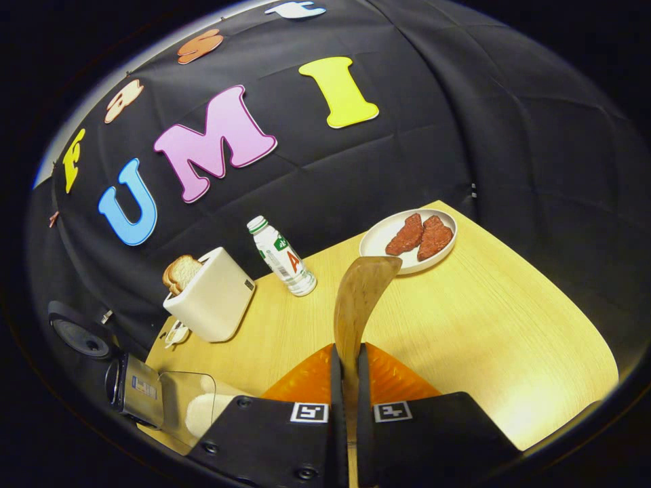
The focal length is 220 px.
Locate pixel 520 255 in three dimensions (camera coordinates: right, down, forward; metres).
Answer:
(0.739, 0.043, 0.586)

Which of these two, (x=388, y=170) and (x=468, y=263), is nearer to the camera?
(x=468, y=263)

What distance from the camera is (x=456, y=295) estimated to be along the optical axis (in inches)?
10.49

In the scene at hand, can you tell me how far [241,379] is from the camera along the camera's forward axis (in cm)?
31.0

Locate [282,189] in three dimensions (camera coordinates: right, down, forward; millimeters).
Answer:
(-131, -185, 630)

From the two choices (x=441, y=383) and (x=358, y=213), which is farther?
(x=358, y=213)

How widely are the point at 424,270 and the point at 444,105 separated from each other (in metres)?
0.687

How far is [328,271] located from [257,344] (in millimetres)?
247

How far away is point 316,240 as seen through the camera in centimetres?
71.0

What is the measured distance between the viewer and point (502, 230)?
634 mm

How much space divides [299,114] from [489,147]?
24.80 inches

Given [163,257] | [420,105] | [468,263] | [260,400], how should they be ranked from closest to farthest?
1. [260,400]
2. [468,263]
3. [420,105]
4. [163,257]

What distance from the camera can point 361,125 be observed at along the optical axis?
565 mm

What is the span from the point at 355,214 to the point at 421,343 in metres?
0.519

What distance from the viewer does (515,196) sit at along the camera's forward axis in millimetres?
519

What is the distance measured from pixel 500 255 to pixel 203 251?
2.716 ft

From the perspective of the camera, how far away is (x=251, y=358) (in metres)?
0.354

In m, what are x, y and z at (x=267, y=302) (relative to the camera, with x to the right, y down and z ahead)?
(-0.145, 0.162, 0.508)

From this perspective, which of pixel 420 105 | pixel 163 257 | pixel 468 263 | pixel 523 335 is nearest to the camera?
pixel 523 335

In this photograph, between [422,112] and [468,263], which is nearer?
[468,263]

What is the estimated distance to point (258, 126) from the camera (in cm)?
53.8

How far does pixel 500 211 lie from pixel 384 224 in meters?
0.511

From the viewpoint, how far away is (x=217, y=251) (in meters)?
0.521
